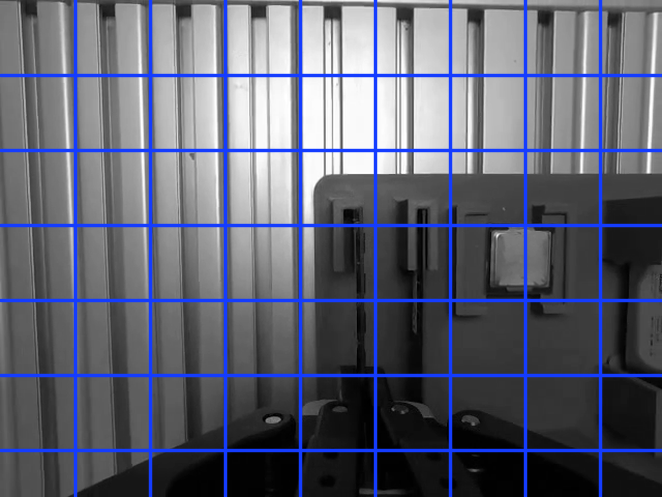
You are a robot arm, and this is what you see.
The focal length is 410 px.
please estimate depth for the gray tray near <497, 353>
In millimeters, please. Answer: 223 mm.
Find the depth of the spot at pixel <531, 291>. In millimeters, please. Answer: 212 mm.
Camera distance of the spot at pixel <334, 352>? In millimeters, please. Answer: 220 mm.
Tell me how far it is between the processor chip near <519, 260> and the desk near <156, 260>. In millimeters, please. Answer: 192 mm.
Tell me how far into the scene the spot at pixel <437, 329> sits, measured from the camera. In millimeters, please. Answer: 220 mm.
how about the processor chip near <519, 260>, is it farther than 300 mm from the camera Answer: No.
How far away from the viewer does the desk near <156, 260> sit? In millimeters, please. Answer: 221 mm.
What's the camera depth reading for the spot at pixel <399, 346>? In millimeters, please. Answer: 220 mm.
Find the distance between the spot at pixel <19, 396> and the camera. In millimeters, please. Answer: 221 mm.
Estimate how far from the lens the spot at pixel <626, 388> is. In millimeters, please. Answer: 209 mm.
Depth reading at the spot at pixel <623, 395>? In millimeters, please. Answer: 211 mm.
